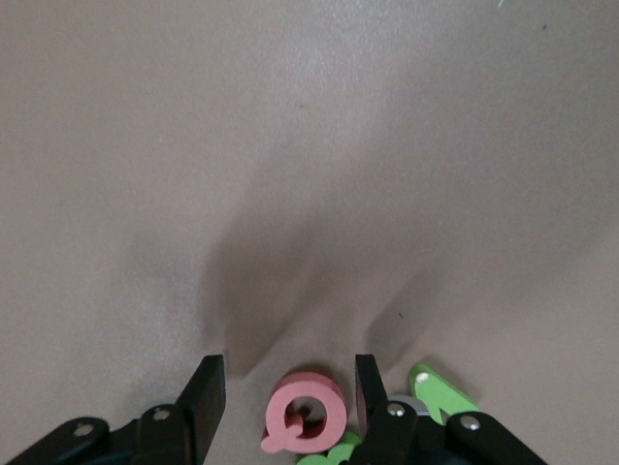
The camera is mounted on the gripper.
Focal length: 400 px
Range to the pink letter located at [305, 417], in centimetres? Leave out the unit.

17.0

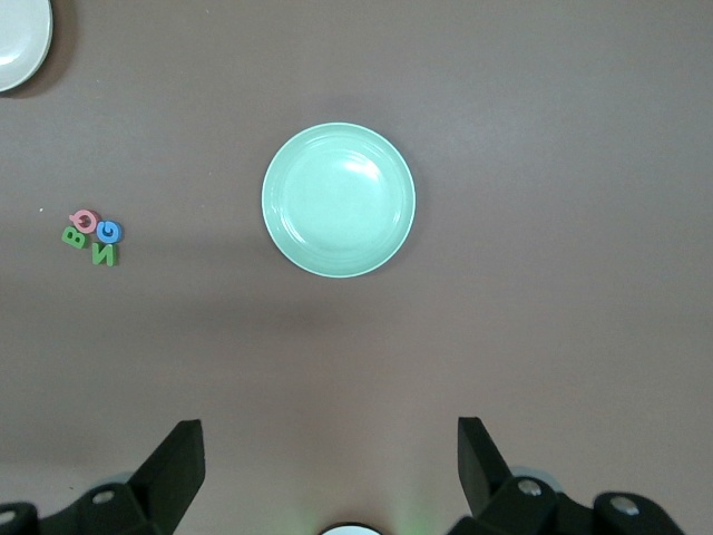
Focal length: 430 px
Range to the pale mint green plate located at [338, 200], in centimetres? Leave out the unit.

57.7

